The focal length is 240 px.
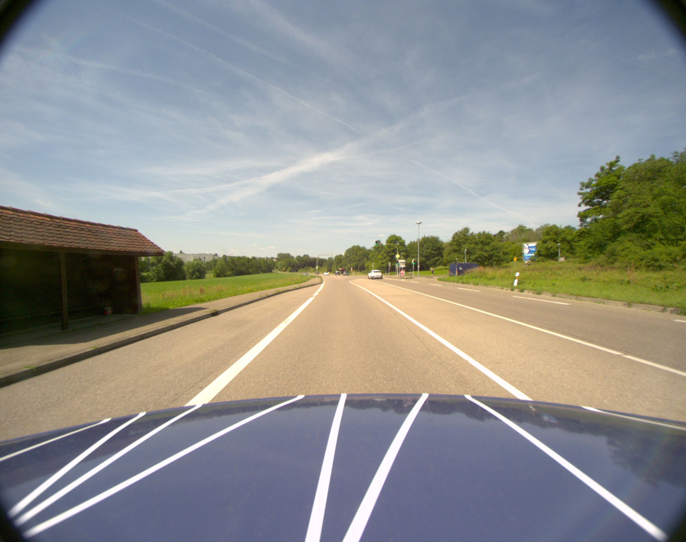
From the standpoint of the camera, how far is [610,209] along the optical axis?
75.1 feet

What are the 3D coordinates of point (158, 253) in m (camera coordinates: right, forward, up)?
(-6.75, 8.76, 0.72)

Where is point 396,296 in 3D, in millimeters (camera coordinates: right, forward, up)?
(3192, 14825, -1388)

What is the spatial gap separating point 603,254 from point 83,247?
1484 inches

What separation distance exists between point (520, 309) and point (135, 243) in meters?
14.1

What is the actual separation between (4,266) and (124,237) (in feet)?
8.96

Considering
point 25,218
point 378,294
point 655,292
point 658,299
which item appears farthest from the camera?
point 378,294

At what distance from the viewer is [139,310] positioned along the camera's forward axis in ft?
29.2

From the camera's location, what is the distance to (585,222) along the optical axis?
29.6 m

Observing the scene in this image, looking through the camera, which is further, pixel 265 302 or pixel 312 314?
pixel 265 302

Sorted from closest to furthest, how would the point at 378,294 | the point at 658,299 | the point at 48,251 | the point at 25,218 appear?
the point at 48,251 → the point at 25,218 → the point at 658,299 → the point at 378,294

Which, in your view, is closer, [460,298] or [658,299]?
[658,299]

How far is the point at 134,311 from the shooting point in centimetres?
877

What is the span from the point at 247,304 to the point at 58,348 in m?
6.93

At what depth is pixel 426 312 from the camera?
9.24 m

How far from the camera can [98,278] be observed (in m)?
8.79

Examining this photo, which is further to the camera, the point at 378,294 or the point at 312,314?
the point at 378,294

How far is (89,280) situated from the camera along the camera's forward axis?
875 cm

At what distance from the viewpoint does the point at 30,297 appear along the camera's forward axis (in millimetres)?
7102

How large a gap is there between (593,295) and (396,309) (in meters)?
8.50

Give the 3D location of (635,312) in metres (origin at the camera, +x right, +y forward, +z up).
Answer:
(9.59, 7.93, -1.29)

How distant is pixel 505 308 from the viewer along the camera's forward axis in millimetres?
9485

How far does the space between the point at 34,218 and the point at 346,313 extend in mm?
9011
